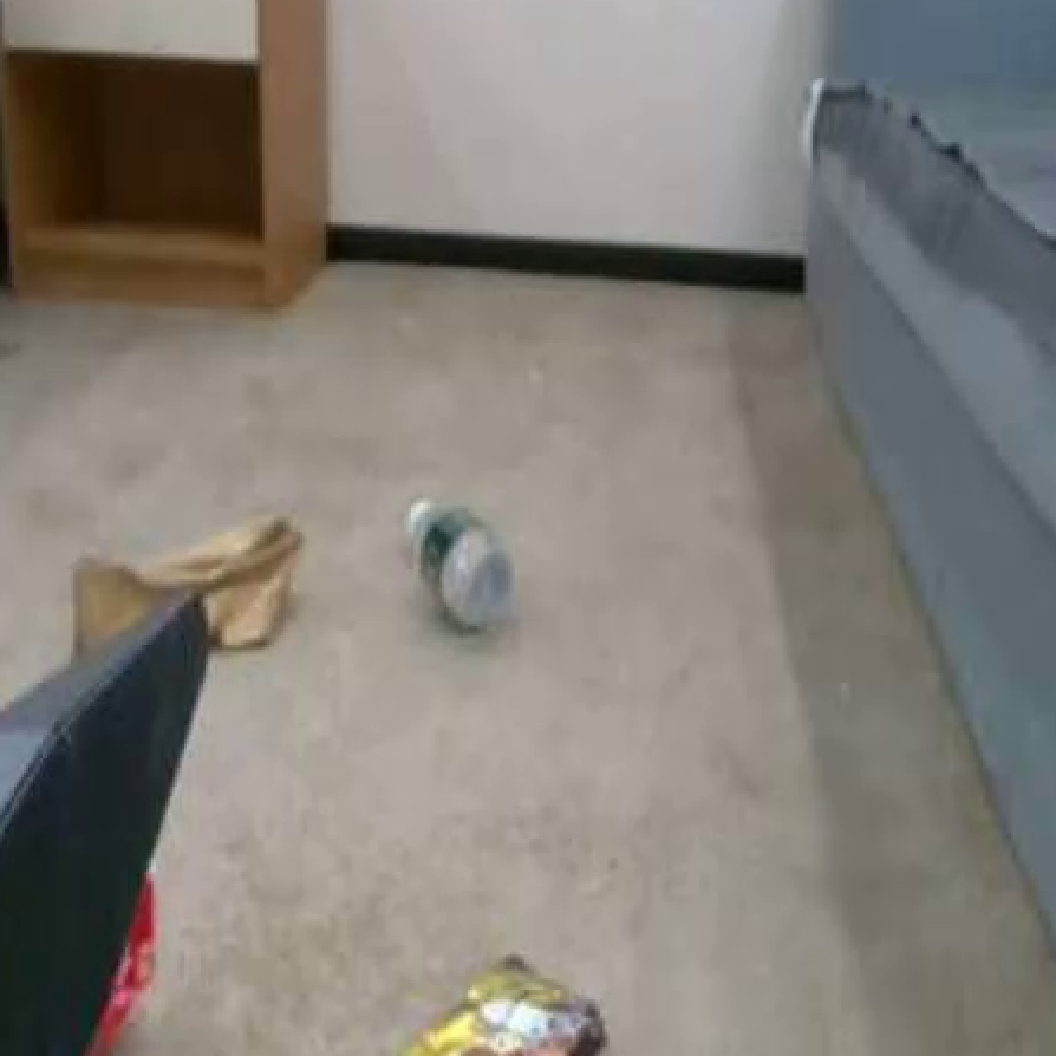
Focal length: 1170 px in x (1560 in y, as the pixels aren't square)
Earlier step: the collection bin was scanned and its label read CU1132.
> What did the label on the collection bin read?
CU1132
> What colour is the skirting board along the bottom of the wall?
Black or very dark
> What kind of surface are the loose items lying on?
A beige carpeted floor
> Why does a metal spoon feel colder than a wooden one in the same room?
Metal conducts heat away from your hand faster than wood does.
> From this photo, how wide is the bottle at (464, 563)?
73 mm
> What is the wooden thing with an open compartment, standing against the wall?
It is a small wooden cabinet, like a bedside table.
